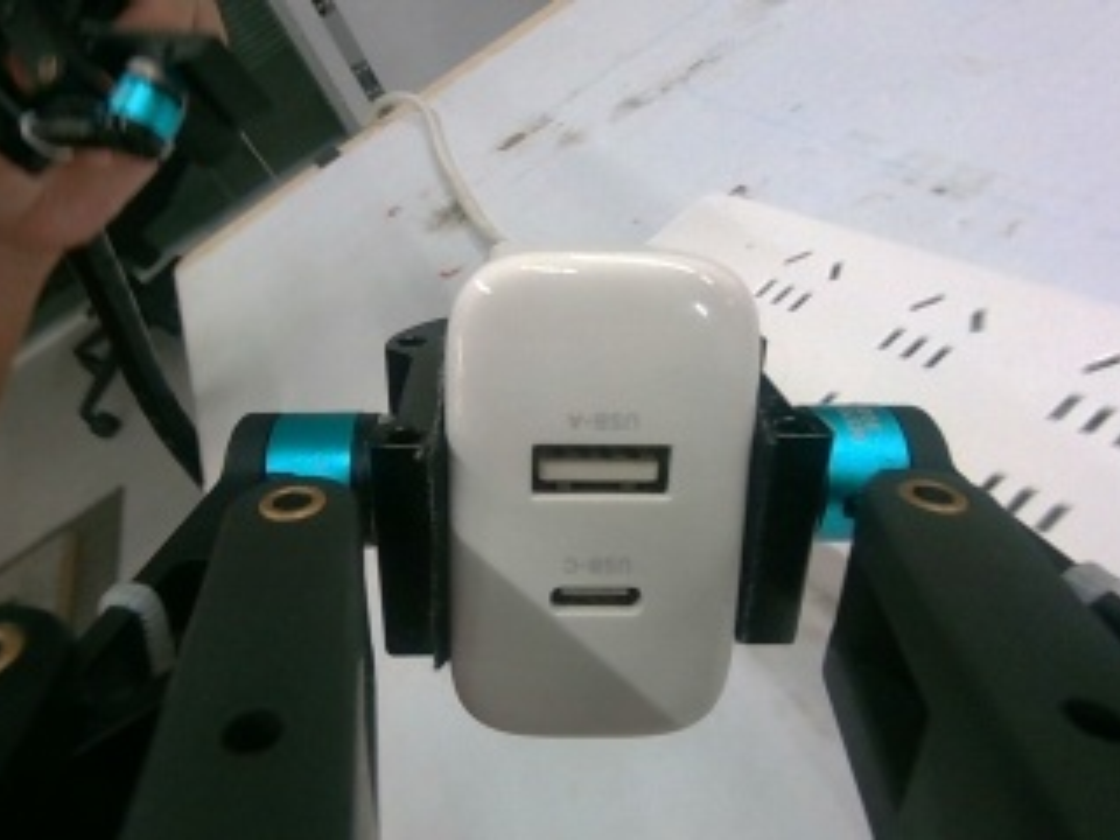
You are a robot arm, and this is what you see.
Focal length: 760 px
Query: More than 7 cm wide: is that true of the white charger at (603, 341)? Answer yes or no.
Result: no
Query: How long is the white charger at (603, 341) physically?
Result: ~5.8 cm
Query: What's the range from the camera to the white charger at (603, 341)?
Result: ~8.5 cm
